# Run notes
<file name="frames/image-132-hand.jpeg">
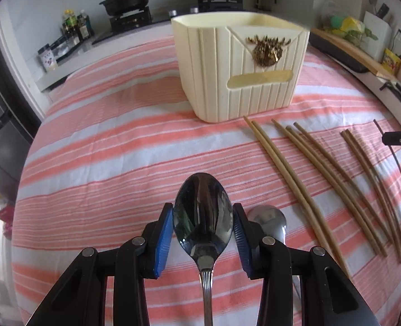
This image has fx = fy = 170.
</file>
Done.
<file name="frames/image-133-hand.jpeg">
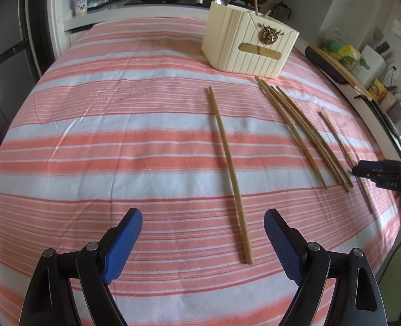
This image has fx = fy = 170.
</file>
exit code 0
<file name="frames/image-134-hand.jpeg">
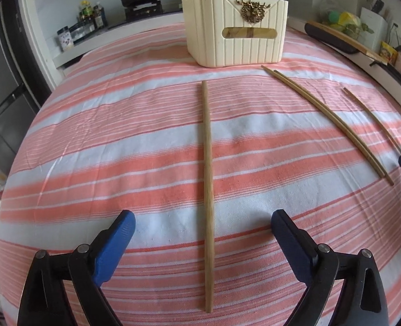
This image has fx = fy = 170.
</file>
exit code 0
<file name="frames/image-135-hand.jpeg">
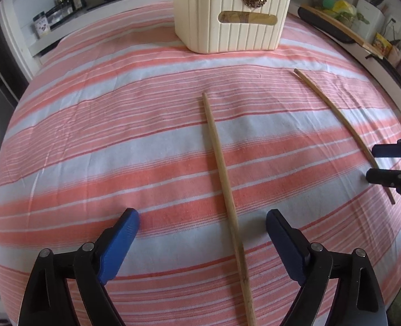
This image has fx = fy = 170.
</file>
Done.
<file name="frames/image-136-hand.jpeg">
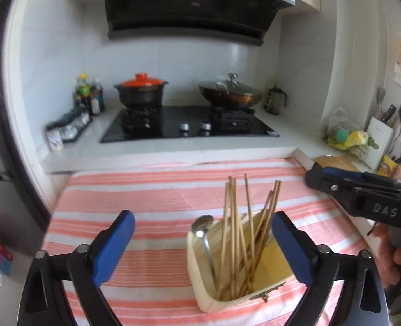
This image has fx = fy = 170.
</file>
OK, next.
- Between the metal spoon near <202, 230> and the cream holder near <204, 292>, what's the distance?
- 88 millimeters.
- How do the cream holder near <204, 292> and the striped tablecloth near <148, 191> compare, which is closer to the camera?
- The cream holder.
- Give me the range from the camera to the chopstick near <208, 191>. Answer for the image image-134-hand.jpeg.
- 126 millimeters.
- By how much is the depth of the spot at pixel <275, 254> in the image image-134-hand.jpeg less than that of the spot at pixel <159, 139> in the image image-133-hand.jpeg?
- 87 millimeters.
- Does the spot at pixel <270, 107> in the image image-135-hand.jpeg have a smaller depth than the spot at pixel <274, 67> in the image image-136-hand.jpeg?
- Yes.
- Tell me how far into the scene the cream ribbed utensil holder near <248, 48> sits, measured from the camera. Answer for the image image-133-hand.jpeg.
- 252 millimeters.
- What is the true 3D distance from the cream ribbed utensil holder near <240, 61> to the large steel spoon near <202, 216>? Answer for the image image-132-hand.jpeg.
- 155 millimeters.
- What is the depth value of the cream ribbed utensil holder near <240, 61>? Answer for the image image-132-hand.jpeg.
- 156 millimeters.
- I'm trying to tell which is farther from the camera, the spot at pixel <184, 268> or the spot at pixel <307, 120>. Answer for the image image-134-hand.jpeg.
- The spot at pixel <307, 120>.
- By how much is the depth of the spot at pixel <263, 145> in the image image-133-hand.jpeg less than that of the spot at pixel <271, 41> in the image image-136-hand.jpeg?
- 687 millimeters.
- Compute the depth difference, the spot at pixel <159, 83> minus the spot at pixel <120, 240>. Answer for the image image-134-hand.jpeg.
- 135 millimeters.
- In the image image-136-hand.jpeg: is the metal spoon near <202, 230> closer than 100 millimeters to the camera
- No.
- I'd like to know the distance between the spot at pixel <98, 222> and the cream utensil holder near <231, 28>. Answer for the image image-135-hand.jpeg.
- 265 millimeters.
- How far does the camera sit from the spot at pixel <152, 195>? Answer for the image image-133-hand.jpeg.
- 149 millimeters.
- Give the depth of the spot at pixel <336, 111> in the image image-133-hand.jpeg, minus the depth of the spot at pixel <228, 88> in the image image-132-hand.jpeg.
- 152 millimeters.
